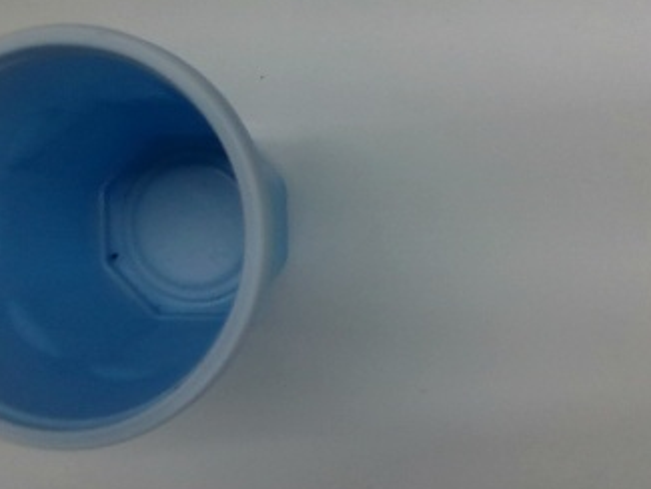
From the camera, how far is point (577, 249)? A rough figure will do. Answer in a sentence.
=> It's about 224 mm away.
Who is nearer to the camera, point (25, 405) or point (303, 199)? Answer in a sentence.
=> That's point (25, 405).
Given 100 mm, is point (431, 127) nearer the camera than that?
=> no
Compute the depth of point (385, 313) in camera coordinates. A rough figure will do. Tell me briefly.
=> 230 mm from the camera.
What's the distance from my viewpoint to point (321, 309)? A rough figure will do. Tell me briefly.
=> 231 mm, roughly.
